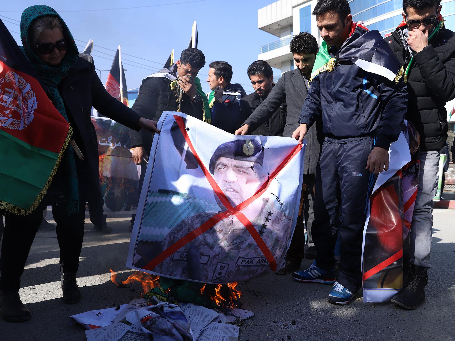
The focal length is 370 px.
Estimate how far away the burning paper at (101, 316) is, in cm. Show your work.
Endpoints: (69, 317), (126, 306)
Real span ≈ 34.1 cm
Span in the image = sqrt((126 - 69)^2 + (317 - 306)^2) = 58 px
Distance from the camera = focal length * real span / span in the image = 370 * 34.1 / 58 = 217.5 cm
